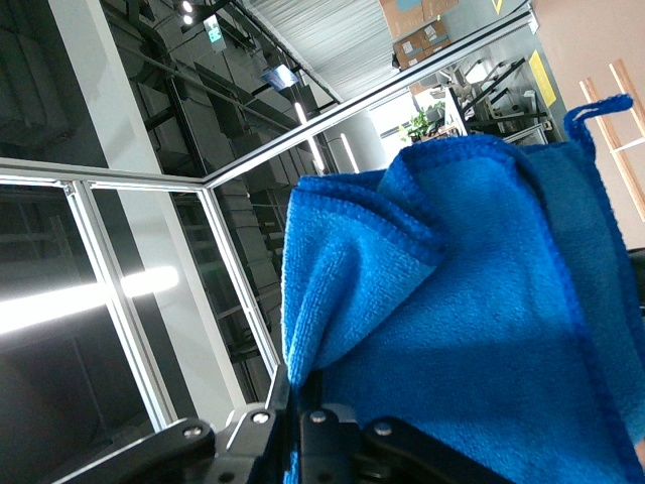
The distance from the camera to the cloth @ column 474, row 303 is 14.4 cm.
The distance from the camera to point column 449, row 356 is 14.3 cm.
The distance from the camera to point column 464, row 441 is 13.7 cm.
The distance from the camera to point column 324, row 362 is 14.4 cm.
